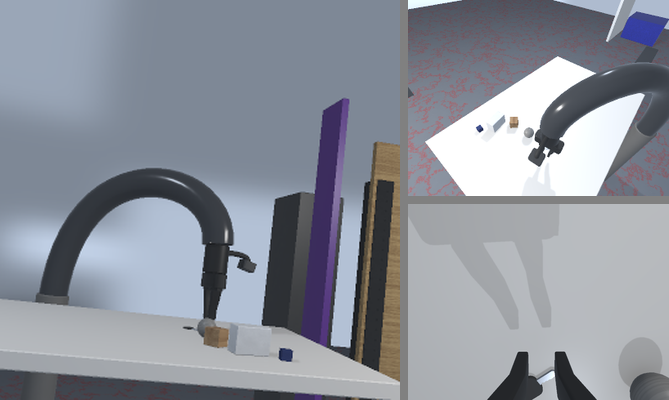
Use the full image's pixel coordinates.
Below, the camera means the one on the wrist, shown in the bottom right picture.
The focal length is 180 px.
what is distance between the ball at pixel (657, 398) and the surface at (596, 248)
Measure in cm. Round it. 13 centimetres.
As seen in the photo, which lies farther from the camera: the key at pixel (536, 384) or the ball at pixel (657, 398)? The key.
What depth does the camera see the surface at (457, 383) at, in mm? 176 millimetres.
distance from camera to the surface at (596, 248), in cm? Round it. 15 centimetres.
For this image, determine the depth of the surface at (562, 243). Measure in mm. 145 millimetres.
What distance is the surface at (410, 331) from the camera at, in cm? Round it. 16 centimetres.
